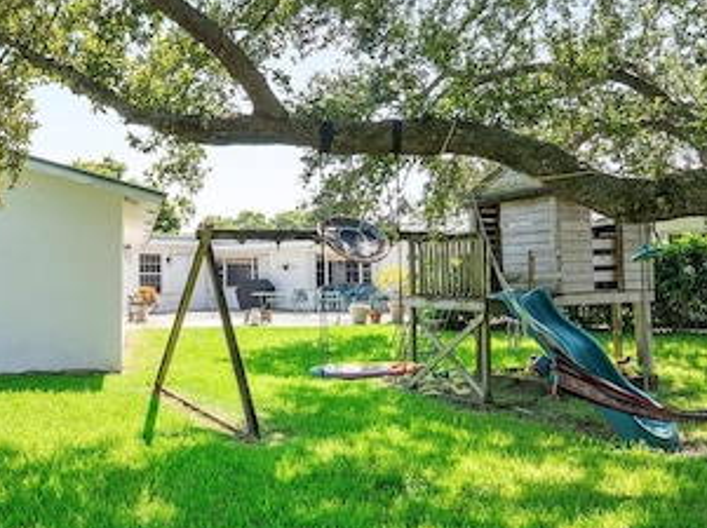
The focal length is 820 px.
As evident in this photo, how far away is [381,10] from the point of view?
354 inches

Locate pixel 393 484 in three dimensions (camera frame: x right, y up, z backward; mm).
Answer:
(242, -1460, -5556)

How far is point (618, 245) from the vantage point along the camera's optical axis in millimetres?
10976

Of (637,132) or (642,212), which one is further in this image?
(637,132)

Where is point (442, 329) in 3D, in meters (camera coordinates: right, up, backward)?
(1.92, -1.46, -18.87)

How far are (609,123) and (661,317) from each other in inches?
446

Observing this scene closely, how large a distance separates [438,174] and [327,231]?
13.5ft

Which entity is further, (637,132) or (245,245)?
(245,245)

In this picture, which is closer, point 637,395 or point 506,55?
point 637,395

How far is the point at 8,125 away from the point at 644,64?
26.1ft

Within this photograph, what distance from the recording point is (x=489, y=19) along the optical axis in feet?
30.3

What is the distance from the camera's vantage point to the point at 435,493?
5299mm

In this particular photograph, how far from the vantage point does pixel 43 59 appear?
20.3ft

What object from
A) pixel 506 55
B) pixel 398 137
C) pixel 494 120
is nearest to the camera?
pixel 398 137

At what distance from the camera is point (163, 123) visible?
5.84 meters

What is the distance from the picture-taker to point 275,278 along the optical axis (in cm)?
3359

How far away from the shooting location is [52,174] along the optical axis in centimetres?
1162

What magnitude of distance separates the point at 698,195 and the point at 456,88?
85.3 inches

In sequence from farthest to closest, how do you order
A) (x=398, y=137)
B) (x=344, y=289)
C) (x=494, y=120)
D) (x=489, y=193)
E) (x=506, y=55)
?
(x=344, y=289) → (x=489, y=193) → (x=506, y=55) → (x=494, y=120) → (x=398, y=137)

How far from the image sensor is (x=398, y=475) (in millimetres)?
5803

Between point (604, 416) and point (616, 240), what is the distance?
10.7ft

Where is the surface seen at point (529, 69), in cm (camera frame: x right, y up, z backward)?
(184, 209, -906)

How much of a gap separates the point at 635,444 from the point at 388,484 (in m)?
2.74
